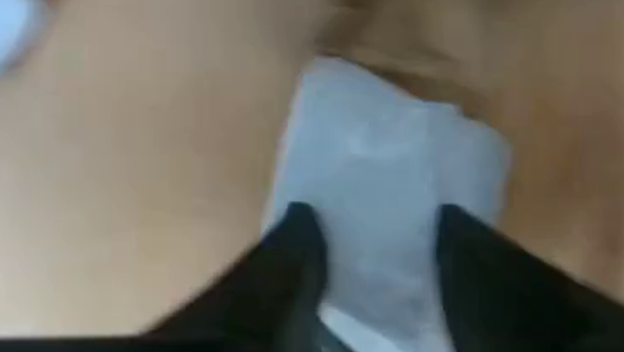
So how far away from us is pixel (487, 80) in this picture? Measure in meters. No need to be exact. 0.10 m
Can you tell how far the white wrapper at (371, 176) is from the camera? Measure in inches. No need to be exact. 4 in
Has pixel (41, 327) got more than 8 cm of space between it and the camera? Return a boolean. true
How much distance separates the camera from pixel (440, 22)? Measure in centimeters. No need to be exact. 10 cm
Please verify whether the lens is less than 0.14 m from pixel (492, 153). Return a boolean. true
